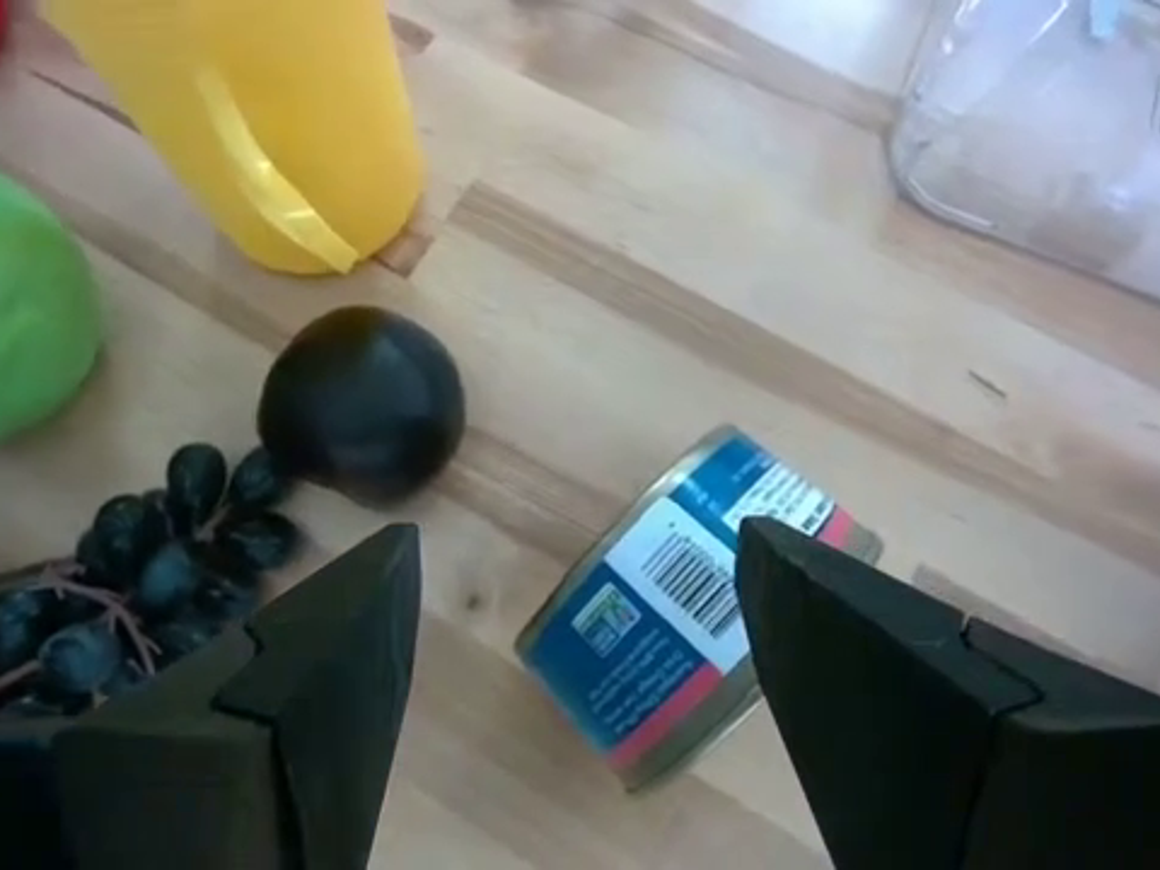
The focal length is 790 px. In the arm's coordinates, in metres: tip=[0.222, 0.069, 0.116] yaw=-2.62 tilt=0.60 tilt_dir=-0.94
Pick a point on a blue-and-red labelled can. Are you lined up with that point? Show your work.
Blue-and-red labelled can: at (634, 644)
Going straight down, the gripper lands at: (590, 580)
Gap right in the picture: about 0.009 m
Gap up in the picture: about -0.013 m
Picture right, in the arm's axes = (cos(yaw), sin(yaw)) = (cos(-2.62), sin(-2.62)) = (-0.867, -0.498)
Picture up, in the arm's axes = (-sin(yaw), cos(yaw)) = (0.498, -0.867)
Move = gap right * picture right + gap up * picture up = 0.009 * (-0.867, -0.498) + (-0.013) * (0.498, -0.867) = (-0.014, 0.007) m
Target = tip + move = (0.222, 0.069) + (-0.014, 0.007) = (0.208, 0.076) m
Distance to move = sqrt((-0.014)^2 + 0.007^2) = 0.016 m
Lined up (within 0.02 m)? 0.016 < 0.02, so yes
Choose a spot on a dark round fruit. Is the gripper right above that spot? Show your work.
Dark round fruit: at (361, 412)
Going straight down, the gripper lands at: (590, 580)
Gap right in the picture: about -0.057 m
Gap up in the picture: about 0.043 m
Picture right, in the arm's axes = (cos(yaw), sin(yaw)) = (cos(-2.62), sin(-2.62)) = (-0.867, -0.498)
Picture up, in the arm's axes = (-sin(yaw), cos(yaw)) = (0.498, -0.867)
Move = gap right * picture right + gap up * picture up = -0.057 * (-0.867, -0.498) + 0.043 * (0.498, -0.867) = (0.071, -0.009) m
Target = tip + move = (0.222, 0.069) + (0.071, -0.009) = (0.293, 0.060) m
Distance to move = sqrt(0.071^2 + (-0.009)^2) = 0.072 m
Lined up (within 0.02 m)? 0.072 >= 0.02, so no
